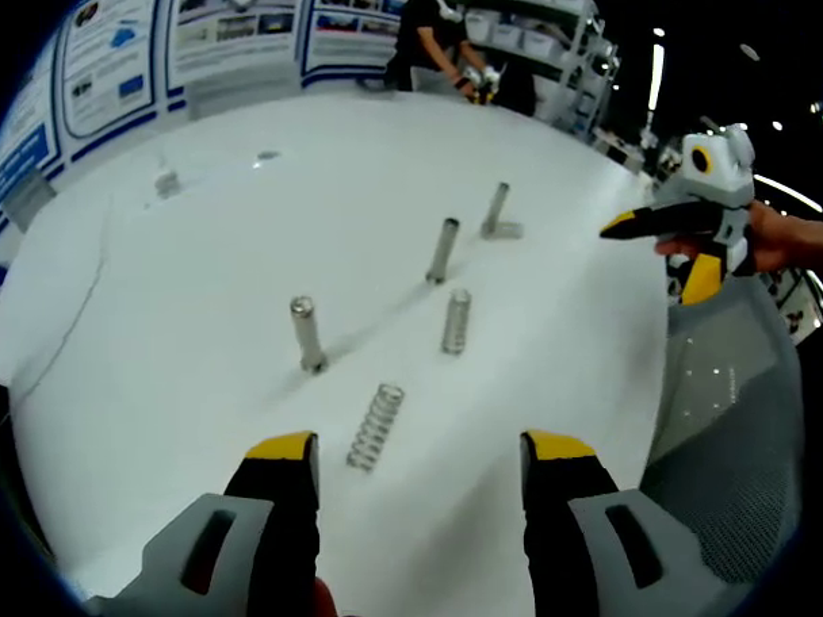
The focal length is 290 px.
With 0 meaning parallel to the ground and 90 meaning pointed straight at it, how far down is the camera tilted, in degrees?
49
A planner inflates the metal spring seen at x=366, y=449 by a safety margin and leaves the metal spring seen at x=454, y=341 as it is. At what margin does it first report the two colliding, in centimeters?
4.2
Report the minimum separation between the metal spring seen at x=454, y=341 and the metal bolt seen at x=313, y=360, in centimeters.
7.6
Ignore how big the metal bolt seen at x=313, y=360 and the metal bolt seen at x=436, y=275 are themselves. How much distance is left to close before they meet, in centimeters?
10.9
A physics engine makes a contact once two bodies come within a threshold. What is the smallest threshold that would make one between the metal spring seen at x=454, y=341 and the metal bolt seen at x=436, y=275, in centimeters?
1.8
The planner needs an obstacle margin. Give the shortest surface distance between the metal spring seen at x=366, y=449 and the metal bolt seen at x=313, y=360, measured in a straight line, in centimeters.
3.5
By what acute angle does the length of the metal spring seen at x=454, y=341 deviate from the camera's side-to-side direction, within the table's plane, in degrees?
77
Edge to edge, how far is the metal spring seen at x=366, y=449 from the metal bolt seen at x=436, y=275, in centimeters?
9.9
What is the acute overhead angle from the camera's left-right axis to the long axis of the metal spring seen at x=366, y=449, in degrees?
71
